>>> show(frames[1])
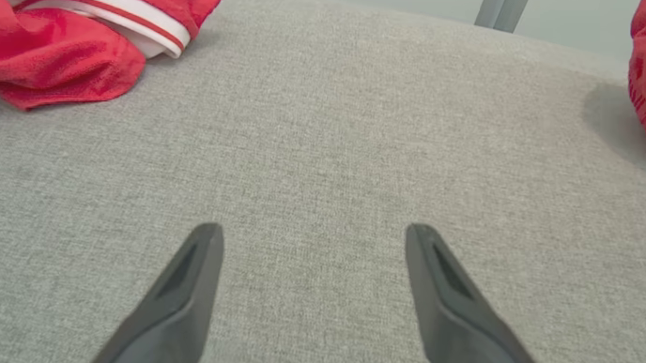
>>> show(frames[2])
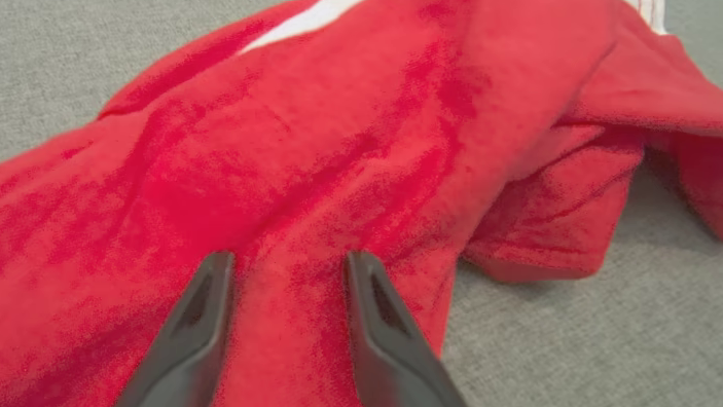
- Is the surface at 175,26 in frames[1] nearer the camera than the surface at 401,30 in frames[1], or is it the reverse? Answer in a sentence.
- The surface at 175,26 in frames[1] is closer.
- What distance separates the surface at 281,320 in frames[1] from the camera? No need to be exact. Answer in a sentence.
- I'd say 167 millimeters.
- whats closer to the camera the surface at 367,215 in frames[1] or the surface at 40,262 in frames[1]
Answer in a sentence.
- The surface at 40,262 in frames[1] is nearer.
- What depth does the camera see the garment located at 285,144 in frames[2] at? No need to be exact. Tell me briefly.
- Somewhere near 107 millimeters.
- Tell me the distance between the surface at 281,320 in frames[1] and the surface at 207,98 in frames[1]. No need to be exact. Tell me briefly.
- Estimated: 141 millimeters.
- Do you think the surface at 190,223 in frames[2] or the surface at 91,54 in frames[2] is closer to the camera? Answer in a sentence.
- The surface at 190,223 in frames[2] sits closer.
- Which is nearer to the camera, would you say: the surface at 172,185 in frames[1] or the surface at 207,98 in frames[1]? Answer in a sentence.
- I'd say the surface at 172,185 in frames[1].
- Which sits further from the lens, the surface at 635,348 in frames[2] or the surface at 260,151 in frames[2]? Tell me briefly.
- Farther: the surface at 635,348 in frames[2]
